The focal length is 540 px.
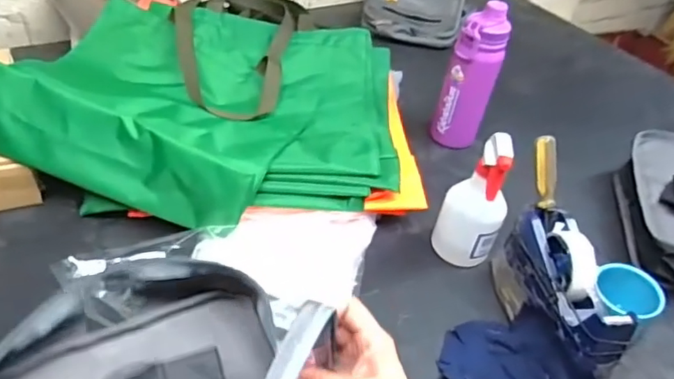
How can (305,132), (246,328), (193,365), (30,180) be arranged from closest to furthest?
(193,365)
(246,328)
(30,180)
(305,132)

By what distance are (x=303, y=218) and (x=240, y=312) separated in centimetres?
25.3

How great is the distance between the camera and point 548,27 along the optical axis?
1.195 m

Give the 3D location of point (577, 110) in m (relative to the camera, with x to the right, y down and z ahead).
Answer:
(0.490, -0.159, 1.135)

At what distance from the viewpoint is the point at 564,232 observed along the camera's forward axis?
24.43 inches

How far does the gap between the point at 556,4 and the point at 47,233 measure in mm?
1568

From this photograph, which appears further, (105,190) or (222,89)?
(222,89)

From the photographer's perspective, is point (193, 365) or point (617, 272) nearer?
point (193, 365)

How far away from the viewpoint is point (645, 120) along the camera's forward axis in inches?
42.72

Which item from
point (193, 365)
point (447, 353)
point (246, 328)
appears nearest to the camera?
point (193, 365)

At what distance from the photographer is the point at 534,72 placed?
1195 millimetres

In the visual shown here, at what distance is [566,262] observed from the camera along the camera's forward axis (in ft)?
1.978

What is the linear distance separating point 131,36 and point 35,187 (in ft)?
0.947

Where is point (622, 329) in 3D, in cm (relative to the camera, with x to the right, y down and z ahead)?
(28.1, 14.0, 53.7)

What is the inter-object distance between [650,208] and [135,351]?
0.698 meters

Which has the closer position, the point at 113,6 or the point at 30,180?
the point at 30,180

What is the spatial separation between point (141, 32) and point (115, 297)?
543mm

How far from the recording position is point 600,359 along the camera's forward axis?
555 mm

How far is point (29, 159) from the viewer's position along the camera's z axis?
65.4cm

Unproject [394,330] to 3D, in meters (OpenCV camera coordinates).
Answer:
(0.068, 0.169, 0.634)

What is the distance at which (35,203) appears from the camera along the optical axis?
70.9cm

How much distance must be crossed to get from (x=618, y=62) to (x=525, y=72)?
192mm

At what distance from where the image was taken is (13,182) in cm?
67.6
